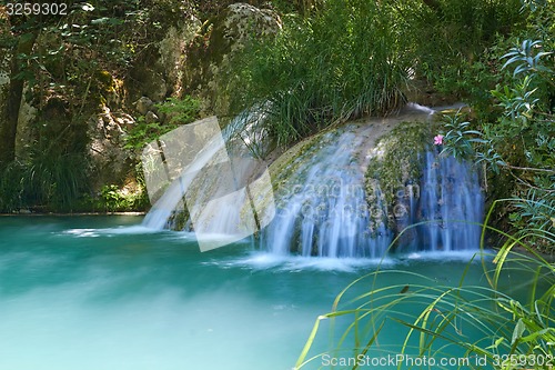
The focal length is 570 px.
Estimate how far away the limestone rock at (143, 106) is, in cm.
857.0
